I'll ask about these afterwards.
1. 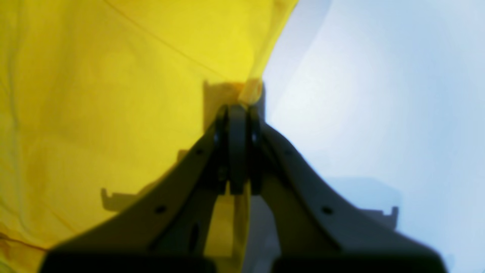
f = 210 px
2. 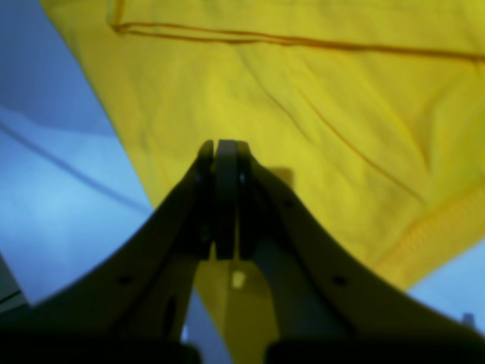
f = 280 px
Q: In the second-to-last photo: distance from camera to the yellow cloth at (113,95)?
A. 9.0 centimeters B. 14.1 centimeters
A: B
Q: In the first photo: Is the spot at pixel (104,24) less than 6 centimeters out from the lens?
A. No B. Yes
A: A
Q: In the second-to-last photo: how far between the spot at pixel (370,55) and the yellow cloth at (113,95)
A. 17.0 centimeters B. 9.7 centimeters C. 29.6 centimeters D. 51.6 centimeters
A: A
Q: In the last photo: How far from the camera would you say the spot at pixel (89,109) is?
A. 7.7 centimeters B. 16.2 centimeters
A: B
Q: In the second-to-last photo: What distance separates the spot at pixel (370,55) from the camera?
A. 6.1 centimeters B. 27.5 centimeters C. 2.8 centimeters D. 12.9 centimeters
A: D
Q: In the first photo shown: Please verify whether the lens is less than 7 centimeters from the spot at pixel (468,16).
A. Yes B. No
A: B
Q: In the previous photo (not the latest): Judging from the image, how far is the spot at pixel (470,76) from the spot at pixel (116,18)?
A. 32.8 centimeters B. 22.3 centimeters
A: B
